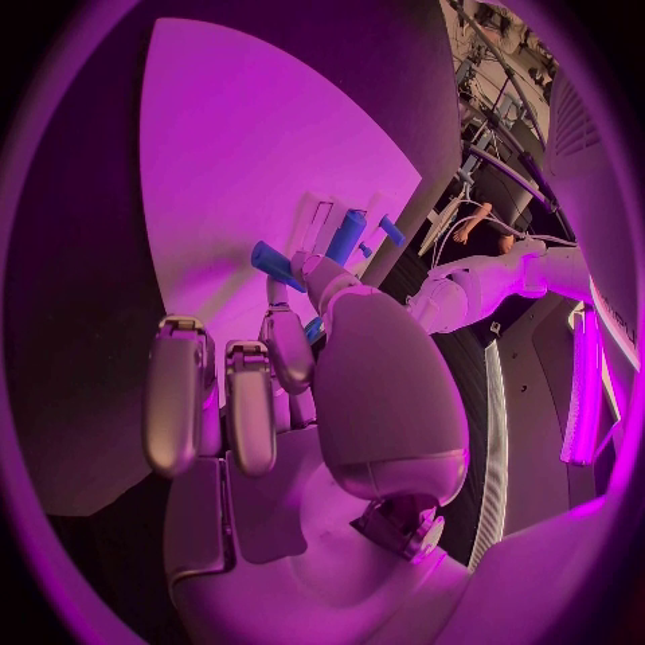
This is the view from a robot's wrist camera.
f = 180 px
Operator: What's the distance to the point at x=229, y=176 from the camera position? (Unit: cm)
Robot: 8 centimeters.
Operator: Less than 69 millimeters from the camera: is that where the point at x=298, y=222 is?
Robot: No.
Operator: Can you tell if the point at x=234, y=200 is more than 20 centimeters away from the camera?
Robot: No.
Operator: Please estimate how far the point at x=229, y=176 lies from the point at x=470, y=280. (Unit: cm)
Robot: 41 centimeters.
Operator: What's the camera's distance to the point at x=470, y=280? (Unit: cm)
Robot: 28 centimeters.
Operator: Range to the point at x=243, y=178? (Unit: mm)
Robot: 85 millimeters.
